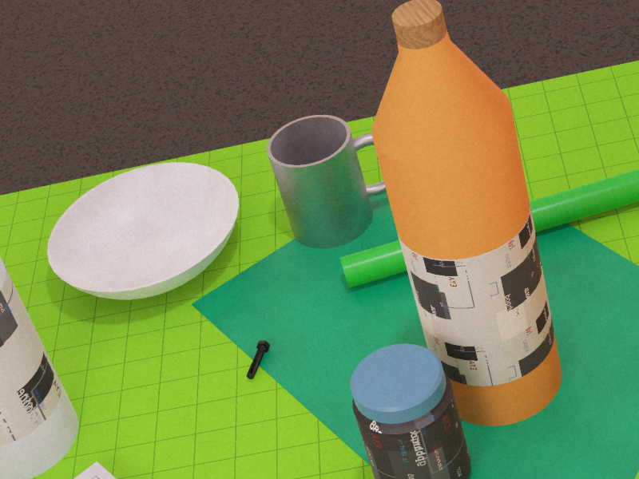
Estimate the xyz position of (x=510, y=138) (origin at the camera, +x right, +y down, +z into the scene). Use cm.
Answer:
(11.7, -6.2, 92.5)

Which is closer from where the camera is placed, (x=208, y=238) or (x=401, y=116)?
(x=401, y=116)

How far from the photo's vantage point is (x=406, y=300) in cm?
117.0

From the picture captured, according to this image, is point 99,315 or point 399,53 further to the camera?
point 99,315

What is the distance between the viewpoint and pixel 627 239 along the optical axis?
1.166 meters

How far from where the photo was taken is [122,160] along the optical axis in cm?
258.3

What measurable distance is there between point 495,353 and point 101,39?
6.715 feet

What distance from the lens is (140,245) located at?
1.300 metres

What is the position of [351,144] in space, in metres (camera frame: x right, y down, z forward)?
(0.025, -0.076, 1.207)

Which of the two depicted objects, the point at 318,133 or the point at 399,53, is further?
the point at 318,133

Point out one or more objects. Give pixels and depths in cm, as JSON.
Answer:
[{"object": "bowl", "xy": [144, 231], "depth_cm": 131.3}, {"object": "bottle", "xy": [466, 223], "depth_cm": 93.5}]

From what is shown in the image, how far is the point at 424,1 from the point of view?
0.897 m

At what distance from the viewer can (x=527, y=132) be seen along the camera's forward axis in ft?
4.267

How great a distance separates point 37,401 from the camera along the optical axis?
3.582ft

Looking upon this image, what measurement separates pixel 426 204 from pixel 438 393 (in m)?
0.123

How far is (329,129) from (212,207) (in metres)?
0.128

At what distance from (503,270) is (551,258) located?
21.3 cm

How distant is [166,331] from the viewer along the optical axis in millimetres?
1210
